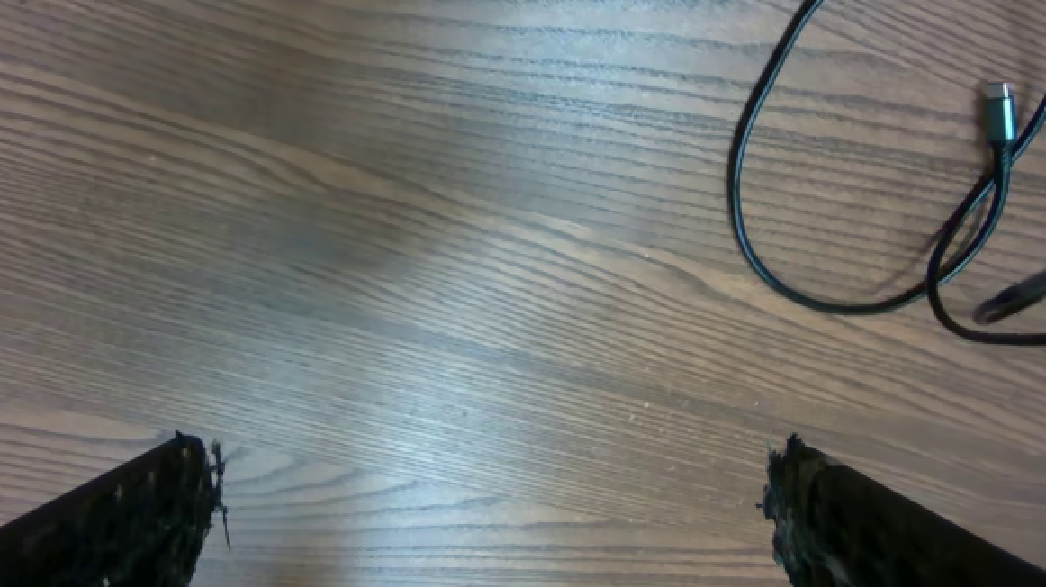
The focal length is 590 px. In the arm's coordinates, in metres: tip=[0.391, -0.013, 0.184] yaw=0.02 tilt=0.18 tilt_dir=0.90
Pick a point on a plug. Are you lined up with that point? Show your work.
Plug: pixel (1000, 110)
Going straight down, the gripper lands at: (451, 210)
Gap right in the picture ~ 0.267 m
Gap up in the picture ~ 0.049 m
Picture right, in the arm's axes = (cos(yaw), sin(yaw)) = (cos(0.02), sin(0.02)) = (1.000, 0.020)
Picture up, in the arm's axes = (-sin(yaw), cos(yaw)) = (-0.020, 1.000)
Move = gap right * picture right + gap up * picture up = 0.267 * (1.000, 0.020) + 0.049 * (-0.020, 1.000) = (0.266, 0.054) m
New position = tip + move = (0.391, -0.013) + (0.266, 0.054) = (0.657, 0.041) m
Length of the move = sqrt(0.266**2 + 0.054**2) = 0.271 m
Lined up (within 0.02 m)? 0.271 >= 0.02, so no
